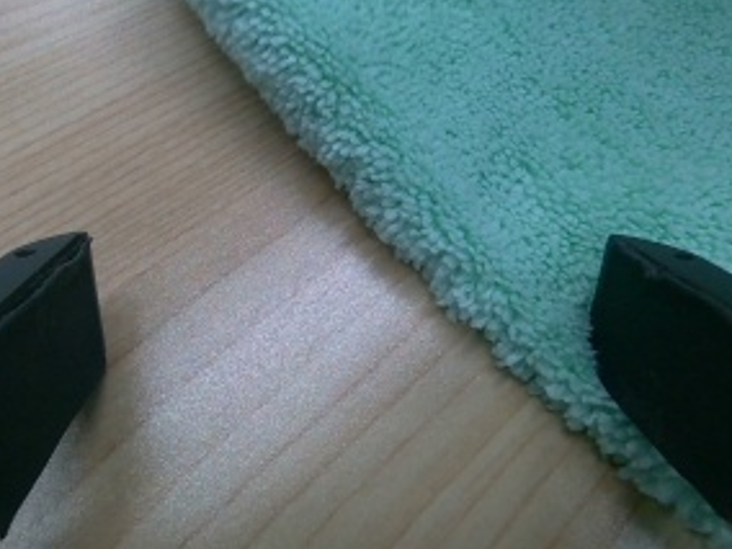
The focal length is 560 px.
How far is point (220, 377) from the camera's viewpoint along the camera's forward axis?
3.79 inches

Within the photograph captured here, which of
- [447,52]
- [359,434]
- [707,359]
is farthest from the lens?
[447,52]

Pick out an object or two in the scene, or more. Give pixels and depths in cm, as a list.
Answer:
- table (19, 117): 11.3 cm

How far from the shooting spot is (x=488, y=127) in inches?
4.32

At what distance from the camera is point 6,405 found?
0.206 feet

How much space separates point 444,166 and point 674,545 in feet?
0.24

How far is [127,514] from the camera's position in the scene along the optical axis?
0.281 feet

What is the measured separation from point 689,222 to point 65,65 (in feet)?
0.43

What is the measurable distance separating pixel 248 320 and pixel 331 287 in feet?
0.06

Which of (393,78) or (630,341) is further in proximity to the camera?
(393,78)

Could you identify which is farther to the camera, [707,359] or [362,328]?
[362,328]

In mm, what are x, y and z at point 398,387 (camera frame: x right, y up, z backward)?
(5, -20, -99)

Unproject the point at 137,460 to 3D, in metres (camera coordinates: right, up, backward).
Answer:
(-0.038, -0.031, -0.089)

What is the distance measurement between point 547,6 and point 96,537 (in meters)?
0.14

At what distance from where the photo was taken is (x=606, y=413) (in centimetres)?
9.1

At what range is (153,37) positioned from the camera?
0.13 metres

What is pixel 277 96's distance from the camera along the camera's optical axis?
4.13 inches

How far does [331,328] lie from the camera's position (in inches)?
4.03
